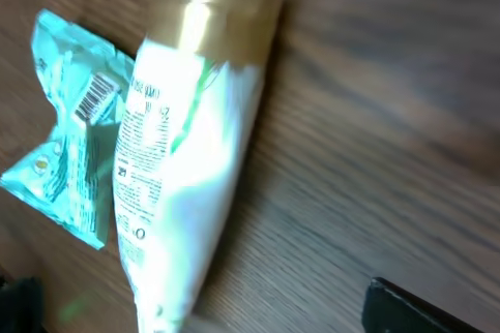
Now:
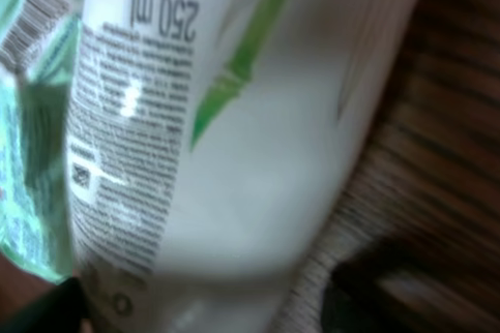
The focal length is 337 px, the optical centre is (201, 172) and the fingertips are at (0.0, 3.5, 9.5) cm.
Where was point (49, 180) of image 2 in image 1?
[97, 178]
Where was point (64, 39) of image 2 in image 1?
[111, 104]
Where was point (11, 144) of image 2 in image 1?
[79, 157]
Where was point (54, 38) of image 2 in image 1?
[105, 103]
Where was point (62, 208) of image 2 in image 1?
[106, 193]
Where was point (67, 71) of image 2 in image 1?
[111, 119]
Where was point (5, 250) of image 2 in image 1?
[65, 225]
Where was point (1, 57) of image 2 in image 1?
[77, 112]
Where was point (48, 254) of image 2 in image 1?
[93, 226]
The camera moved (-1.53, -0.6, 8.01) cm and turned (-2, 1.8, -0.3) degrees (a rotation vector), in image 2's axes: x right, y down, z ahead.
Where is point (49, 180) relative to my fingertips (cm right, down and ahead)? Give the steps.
In image 1: (97, 178)
Lens distortion: small
Without the rotation = (97, 178) rotated by (2, -1.8, 0.3) degrees = (85, 166)
Parallax in x = 85 - 49 = 36 px
Pixels from centre = 85 - 201 = -116 px
Depth = (focal length · move right - pixels from centre · move ahead) / parallax = (337 · (-1.53) - (-116) · 8.01) / 36 = (-515.61 - (-929.16)) / 36 = 413.55 / 36 = 11.5 cm
Right of the camera = (x - centre x) · depth / focal length = (49 - 201) · 11.5 / 337 = -5.2 cm
Down from the camera = (y - centre y) · depth / focal length = (180 - 172) · 11.5 / 337 = 0.3 cm
Offset = (right, down, depth) - fingertips = (-5.2, 0.3, 11.5) - (0.0, 3.5, 9.5) = (-5.2, -3.2, 2.0) cm
Between the fingers? no
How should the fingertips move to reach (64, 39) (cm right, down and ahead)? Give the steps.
In image 1: (111, 104)
Lens distortion: small
Without the rotation = (111, 104) rotated by (2, -1.8, 0.3) degrees = (99, 90)
Parallax in y = 90 - 39 = 51 px
Pixels from centre = 90 - 172 = -82 px
Depth = (focal length · move down - pixels from centre · move ahead) / parallax = (337 · (-0.6) - (-82) · 8.01) / 51 = (-202.2 - (-656.82)) / 51 = 454.62 / 51 = 8.9 cm
Right of the camera = (x - centre x) · depth / focal length = (64 - 201) · 8.9 / 337 = -3.6 cm
Down from the camera = (y - centre y) · depth / focal length = (39 - 172) · 8.9 / 337 = -3.5 cm
Offset = (right, down, depth) - fingertips = (-3.6, -3.5, 8.9) - (0.0, 3.5, 9.5) = (-3.6, -7.0, -0.6) cm
Between the fingers? no
